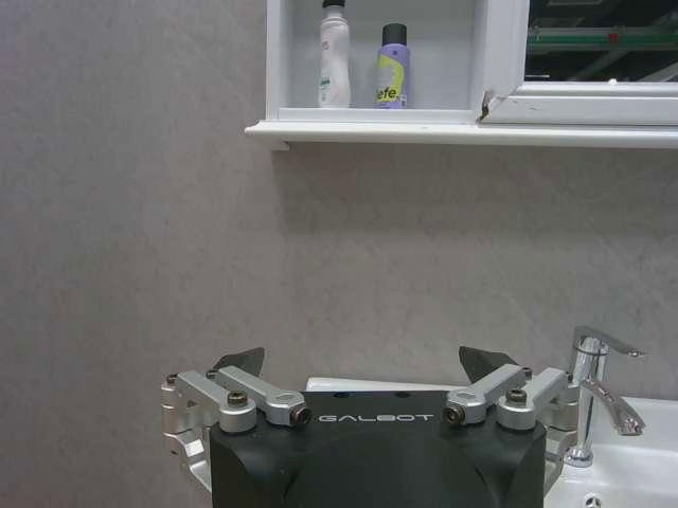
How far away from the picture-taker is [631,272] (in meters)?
0.604

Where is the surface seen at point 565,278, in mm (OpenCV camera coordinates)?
(334, 28, 614)

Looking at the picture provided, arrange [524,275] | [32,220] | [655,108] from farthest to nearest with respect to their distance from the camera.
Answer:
[32,220], [524,275], [655,108]

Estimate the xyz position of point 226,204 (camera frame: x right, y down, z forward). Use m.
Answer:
(-0.179, -0.086, 0.655)

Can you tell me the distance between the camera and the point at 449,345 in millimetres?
632

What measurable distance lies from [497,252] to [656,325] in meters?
0.258

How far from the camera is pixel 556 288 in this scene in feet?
2.025

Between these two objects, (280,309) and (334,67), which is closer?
(334,67)

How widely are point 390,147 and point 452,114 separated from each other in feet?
0.409

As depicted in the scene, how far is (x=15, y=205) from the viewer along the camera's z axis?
0.686 metres

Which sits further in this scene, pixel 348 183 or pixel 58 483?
pixel 58 483

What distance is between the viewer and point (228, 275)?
66.8 centimetres

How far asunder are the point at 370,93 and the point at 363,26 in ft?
0.324

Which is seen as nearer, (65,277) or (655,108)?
(655,108)

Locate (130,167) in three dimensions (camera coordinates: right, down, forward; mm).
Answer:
(-334, -147, 663)

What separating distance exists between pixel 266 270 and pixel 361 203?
0.183 m

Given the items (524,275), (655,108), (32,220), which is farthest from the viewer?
(32,220)

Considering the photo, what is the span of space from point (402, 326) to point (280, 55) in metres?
0.423

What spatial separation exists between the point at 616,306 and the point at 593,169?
0.204 metres

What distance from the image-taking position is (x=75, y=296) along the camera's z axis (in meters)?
0.697

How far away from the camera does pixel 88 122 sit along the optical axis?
66.0 cm

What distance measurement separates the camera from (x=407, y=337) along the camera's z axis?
64.9 centimetres

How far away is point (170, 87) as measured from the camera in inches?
25.29
